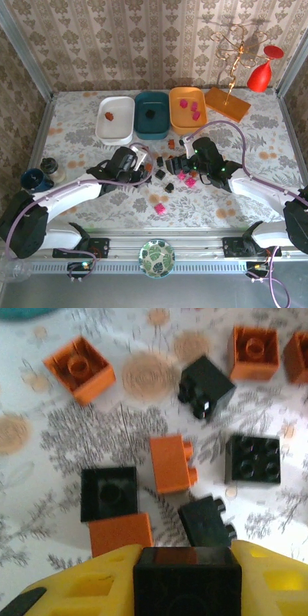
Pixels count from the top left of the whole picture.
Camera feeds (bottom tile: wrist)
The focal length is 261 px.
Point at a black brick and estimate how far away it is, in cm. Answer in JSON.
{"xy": [187, 594], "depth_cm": 7.0}
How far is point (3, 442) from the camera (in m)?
0.17
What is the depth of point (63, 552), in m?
0.16
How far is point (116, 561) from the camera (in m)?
0.08
